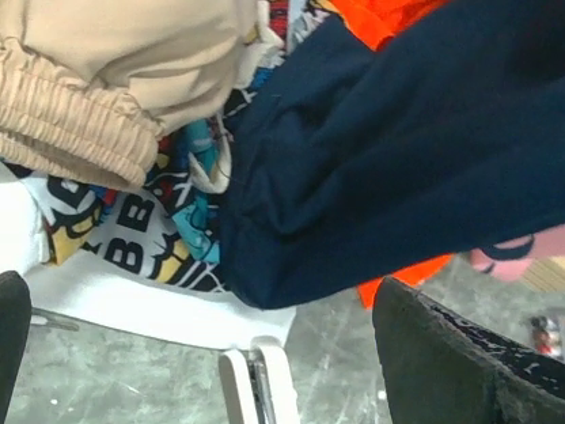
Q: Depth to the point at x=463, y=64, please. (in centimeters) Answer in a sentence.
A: In this image, the depth of the point at x=463, y=64 is roughly 37.0 centimeters.
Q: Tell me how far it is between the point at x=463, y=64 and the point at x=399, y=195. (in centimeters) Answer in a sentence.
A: A straight line from the point at x=463, y=64 to the point at x=399, y=195 would be 11.9 centimeters long.
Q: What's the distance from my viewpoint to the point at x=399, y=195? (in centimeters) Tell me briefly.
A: The point at x=399, y=195 sits 30.0 centimeters from the camera.
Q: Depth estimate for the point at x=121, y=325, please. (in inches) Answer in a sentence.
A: From the viewpoint of this photo, the point at x=121, y=325 is 14.2 inches away.
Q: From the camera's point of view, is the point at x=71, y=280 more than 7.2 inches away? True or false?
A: true
